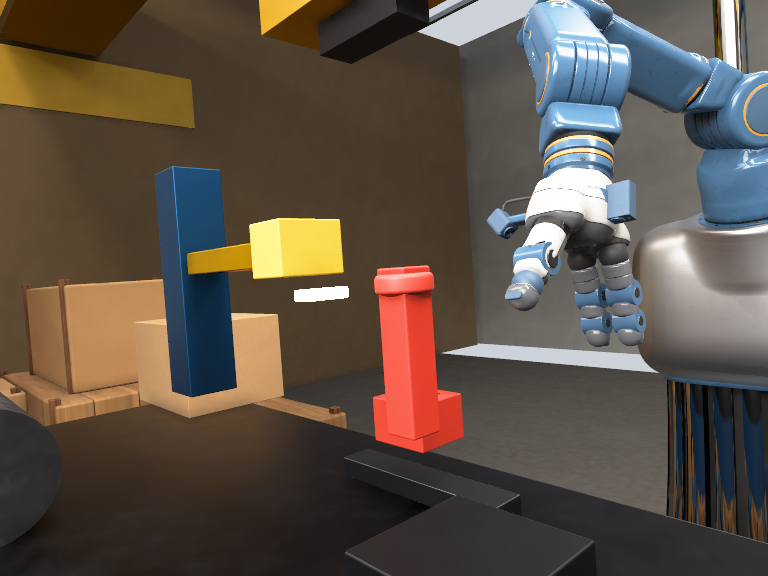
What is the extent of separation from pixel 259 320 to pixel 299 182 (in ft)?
15.305

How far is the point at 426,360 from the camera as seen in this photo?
0.417 m

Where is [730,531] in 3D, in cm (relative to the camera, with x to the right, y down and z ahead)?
(59.7, 41.9, 94.3)

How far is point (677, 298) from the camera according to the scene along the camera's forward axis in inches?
37.16

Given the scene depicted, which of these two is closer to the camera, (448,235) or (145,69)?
(145,69)

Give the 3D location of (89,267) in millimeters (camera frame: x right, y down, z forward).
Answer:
(-2414, -168, 4486)

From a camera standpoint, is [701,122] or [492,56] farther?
[492,56]

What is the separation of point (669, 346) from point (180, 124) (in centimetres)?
494.4

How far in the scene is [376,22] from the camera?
4.971 feet

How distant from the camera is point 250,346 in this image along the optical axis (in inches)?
55.11

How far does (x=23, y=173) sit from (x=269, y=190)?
7.037 ft

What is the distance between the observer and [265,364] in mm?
1428

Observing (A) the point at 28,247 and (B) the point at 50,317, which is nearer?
(B) the point at 50,317

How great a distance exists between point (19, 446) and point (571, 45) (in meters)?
0.798

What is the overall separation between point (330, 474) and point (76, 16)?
427.2 centimetres

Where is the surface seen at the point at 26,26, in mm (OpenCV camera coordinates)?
(-2589, -1894, 3964)

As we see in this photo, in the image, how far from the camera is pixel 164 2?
4.946 meters

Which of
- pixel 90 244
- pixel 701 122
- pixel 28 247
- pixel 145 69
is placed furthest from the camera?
pixel 145 69

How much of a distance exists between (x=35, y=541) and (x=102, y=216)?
4394 mm

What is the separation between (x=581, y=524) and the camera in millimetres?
653

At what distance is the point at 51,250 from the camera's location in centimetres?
430.6

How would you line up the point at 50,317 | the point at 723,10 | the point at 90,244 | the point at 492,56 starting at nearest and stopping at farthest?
the point at 723,10, the point at 50,317, the point at 90,244, the point at 492,56

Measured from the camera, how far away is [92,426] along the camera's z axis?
4.191 ft
